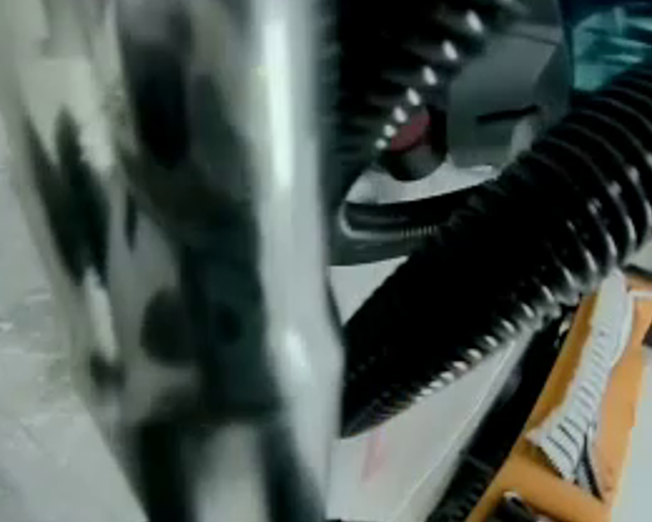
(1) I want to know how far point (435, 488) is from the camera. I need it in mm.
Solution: 1264
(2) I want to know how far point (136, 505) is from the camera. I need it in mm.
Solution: 203
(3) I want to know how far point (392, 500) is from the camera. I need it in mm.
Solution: 804
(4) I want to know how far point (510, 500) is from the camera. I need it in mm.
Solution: 1096
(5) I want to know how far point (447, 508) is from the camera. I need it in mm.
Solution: 1542
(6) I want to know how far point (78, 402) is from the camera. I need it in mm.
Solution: 160
